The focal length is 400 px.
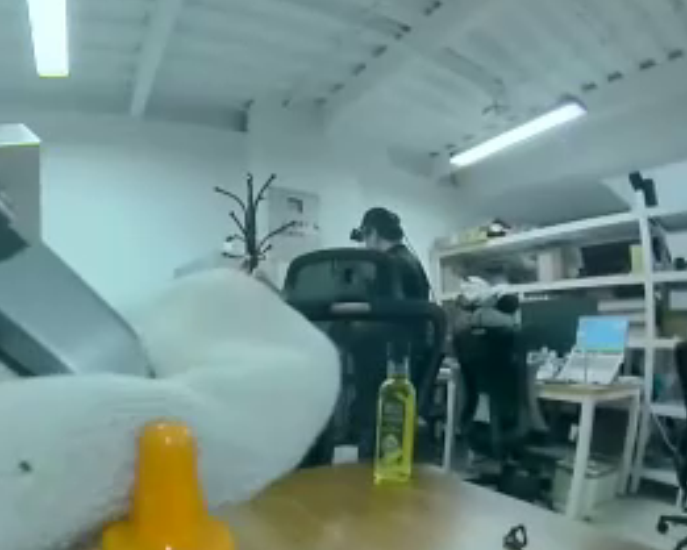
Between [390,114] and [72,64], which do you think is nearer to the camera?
[72,64]

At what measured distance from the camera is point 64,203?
2420 mm

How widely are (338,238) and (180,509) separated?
3.493 meters

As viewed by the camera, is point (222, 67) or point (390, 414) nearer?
point (390, 414)

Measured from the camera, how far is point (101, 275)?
2.460 m

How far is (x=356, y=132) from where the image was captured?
4053 mm

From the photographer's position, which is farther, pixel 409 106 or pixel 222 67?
pixel 409 106

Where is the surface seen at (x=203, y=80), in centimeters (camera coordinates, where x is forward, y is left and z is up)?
(298.0, 95.8, 156.2)

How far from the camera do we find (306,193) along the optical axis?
11.316ft

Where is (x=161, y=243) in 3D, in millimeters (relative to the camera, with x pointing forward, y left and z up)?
(2775, 1292, 279)

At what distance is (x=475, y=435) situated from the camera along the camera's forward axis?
94.58 inches

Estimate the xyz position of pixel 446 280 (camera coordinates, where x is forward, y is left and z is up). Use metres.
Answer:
(4.348, -1.035, -0.037)

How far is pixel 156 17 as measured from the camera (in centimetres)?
203.7

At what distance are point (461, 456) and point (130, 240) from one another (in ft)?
9.544

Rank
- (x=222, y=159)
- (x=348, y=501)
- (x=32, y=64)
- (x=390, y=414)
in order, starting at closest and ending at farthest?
(x=348, y=501), (x=390, y=414), (x=32, y=64), (x=222, y=159)

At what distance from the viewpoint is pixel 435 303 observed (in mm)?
1070

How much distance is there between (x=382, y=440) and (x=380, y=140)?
3996 mm

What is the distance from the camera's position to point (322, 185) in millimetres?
3590

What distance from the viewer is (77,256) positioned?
7.845 ft

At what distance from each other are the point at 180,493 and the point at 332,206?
358.5 cm

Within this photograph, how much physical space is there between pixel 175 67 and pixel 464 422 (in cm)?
309.7

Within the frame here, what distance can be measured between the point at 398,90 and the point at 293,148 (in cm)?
98.1

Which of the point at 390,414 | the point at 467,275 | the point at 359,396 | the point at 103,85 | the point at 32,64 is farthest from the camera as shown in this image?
the point at 467,275
